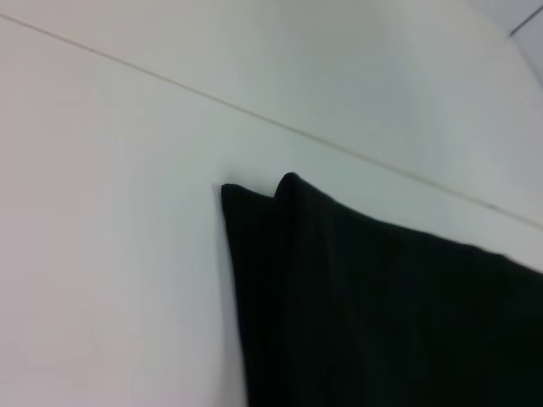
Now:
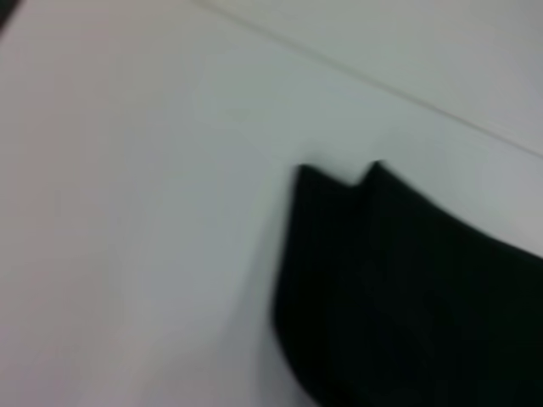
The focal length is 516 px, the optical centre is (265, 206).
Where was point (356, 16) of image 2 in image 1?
out of view
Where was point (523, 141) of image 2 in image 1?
[277, 108]
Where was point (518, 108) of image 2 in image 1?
[272, 77]
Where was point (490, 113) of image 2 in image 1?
[242, 80]
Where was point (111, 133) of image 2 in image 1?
out of view
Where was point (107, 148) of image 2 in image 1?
out of view
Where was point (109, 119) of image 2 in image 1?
out of view
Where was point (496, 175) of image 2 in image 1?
[248, 141]
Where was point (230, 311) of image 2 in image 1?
out of view
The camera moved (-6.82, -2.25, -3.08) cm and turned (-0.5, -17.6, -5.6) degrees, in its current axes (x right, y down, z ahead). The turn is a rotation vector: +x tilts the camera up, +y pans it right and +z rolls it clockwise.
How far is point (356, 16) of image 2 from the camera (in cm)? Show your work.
In image 1: out of view, so can't triangulate
Estimated depth: about 41.4 cm
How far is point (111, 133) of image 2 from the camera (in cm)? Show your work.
In image 1: out of view, so can't triangulate
Estimated depth: about 27.8 cm
